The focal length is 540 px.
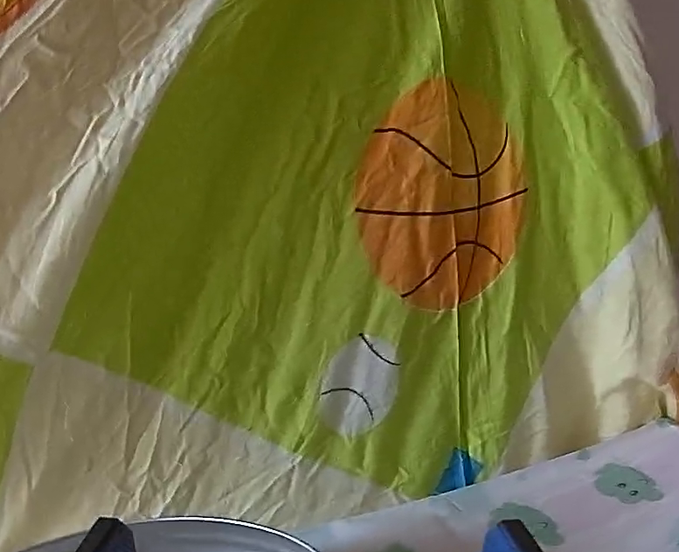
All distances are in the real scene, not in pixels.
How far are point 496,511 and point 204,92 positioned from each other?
0.349 metres

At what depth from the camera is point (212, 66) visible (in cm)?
33.3

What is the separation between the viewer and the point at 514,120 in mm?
387

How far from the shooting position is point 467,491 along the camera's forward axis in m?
0.382

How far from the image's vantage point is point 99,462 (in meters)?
0.346

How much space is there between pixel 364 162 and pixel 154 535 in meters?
0.283

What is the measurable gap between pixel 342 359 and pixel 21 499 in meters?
0.269

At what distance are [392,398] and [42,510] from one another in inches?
11.15

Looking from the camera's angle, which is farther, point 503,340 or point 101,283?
point 503,340

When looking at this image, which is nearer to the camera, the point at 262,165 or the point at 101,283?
the point at 101,283

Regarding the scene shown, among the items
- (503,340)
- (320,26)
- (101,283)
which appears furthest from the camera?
(503,340)

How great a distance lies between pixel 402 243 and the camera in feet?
1.235

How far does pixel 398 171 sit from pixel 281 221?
0.089 metres

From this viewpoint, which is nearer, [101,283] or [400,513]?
[101,283]

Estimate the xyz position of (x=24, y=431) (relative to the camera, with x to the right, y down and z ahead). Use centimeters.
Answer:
(-22.6, 10.3, 32.4)

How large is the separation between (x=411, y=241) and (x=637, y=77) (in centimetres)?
24.8

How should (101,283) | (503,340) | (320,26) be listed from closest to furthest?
(101,283) → (320,26) → (503,340)

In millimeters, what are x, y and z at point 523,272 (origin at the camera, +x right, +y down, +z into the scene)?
(140, -6, 394)

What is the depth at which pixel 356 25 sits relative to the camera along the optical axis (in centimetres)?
36.8

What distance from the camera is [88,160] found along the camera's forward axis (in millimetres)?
316

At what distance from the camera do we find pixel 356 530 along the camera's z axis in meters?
0.356

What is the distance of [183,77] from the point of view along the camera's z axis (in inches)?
12.82

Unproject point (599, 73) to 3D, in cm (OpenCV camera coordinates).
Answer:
(20.8, -17.3, 37.8)
